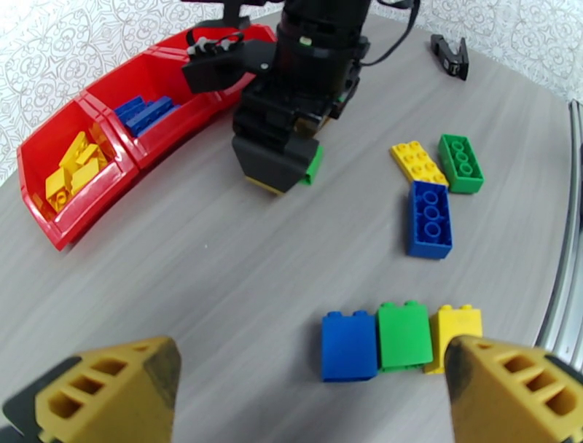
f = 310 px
Operator: Working up from the photo's lower edge, would the blue brick near (141, 122) be met later than the blue lego near (349, 336)?
Robot: yes
Operator: Raising the minimum range of a depth filter until one of the blue brick near (141, 122) or the blue lego near (349, 336) is dropped, which goes first?
Robot: the blue lego
Operator: In a frame centered on the blue brick near (141, 122) with image x pointing right, is the x coordinate of the blue lego near (349, 336) negative or positive?
Robot: positive
Operator: If the true camera distance of the yellow brick near (414, 160) were mistakenly recorded as the distance of the blue lego near (349, 336), would the recorded value for the blue lego near (349, 336) be too high or too low?
Robot: too high
